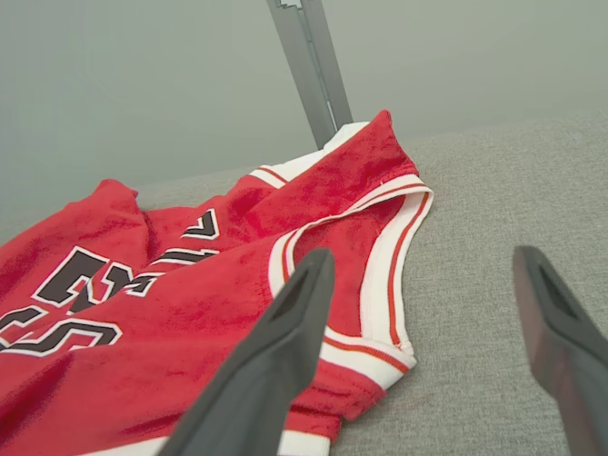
What's farther from the viewpoint: the point at column 477, row 245 or the point at column 242, row 426? Use a full sentence.
Out of the point at column 477, row 245 and the point at column 242, row 426, the one further from the camera is the point at column 477, row 245.
Is the point at column 134, row 41 more than 2 metres from where the picture was taken?
no
distance from camera to the point at column 431, row 429, in metres? Use a full sentence.
The point at column 431, row 429 appears at a camera distance of 0.181 metres.
How far does the camera sit from the point at column 491, row 337, in metres? Use a full sentence.
Along the camera's viewing axis, the point at column 491, row 337 is 0.203 metres out.
What's the distance from my viewpoint to the point at column 153, row 18, in metres? Use a full sentence.
The camera sees the point at column 153, row 18 at a depth of 0.716 metres.
Say whether the point at column 415, row 272 is located less than 0.1 metres from the camera that shot this.
no
